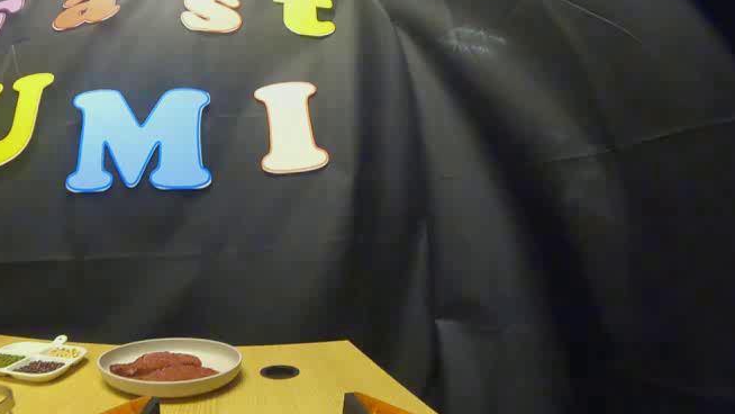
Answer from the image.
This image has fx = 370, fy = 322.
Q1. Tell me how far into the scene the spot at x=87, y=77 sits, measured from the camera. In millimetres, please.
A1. 705 millimetres.

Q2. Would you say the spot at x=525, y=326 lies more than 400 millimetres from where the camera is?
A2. Yes.

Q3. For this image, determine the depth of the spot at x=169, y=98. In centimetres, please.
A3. 79 centimetres.

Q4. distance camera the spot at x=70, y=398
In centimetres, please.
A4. 26 centimetres.

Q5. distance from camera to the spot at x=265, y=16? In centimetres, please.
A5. 98 centimetres.

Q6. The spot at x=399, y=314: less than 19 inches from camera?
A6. No.

